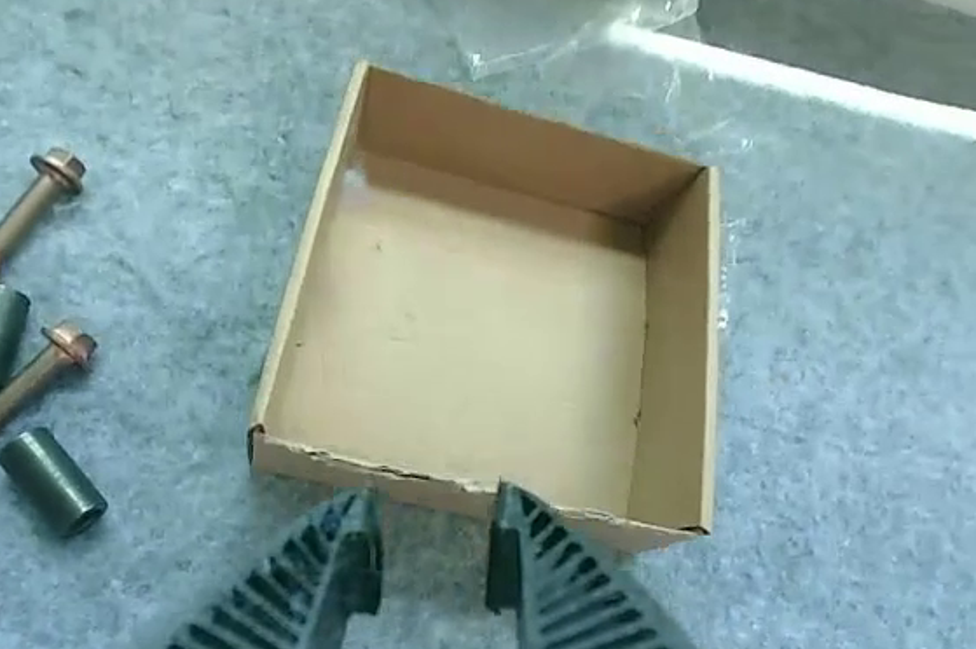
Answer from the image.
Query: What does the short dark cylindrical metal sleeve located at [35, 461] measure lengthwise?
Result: 36 mm.
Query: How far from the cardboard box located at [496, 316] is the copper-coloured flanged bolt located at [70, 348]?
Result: 160 mm.
